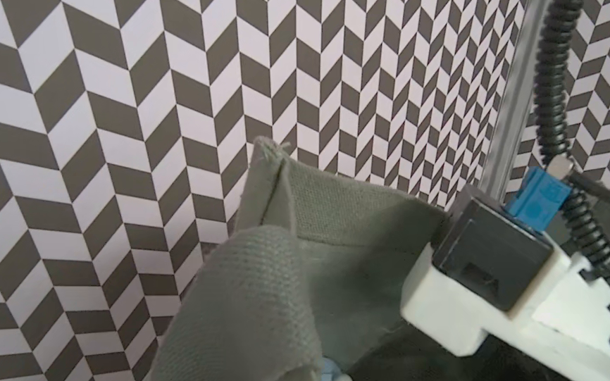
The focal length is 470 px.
[request] Is the spot at x=137, y=209 further back in the scene than the spot at x=369, y=88? Format: JSON
[reply] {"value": false}
[request] Is the spot at x=350, y=89 further back in the scene than the spot at x=163, y=135? Format: JSON
[reply] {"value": true}
[request] Is the spot at x=450, y=230 further back in the scene than the spot at x=77, y=213? Format: JSON
[reply] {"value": false}
[request] For this image, determine the depth of the spot at x=592, y=241. Answer in centimeters. Round it. Format: JSON
[reply] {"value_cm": 14}
[request] How much is the distance from the spot at x=369, y=88 to the spot at x=592, y=241? Answer in centimeters. Round it. Format: JSON
[reply] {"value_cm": 33}
